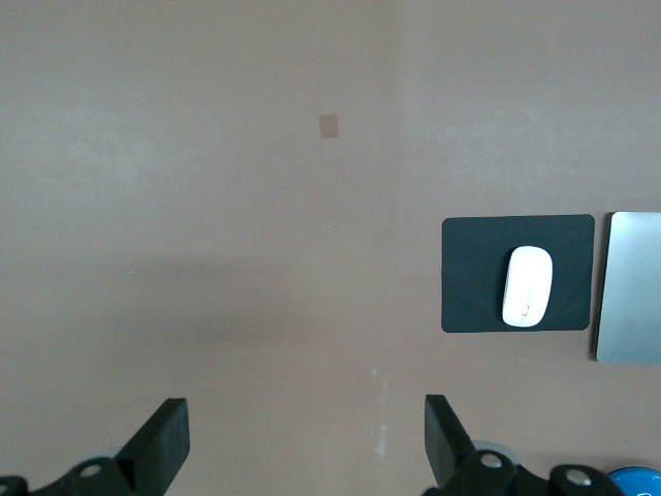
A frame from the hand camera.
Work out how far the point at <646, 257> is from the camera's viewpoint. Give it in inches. Close to 21.3 inches.
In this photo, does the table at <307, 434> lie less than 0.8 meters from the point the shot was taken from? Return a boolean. true
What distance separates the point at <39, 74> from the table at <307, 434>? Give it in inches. About 24.9 inches, straight-line.
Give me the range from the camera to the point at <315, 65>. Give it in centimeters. Looks like 53.0 centimeters.
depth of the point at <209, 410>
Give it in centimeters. I'd say 59.6 centimeters.
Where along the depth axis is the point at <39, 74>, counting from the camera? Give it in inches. About 21.4 inches from the camera.
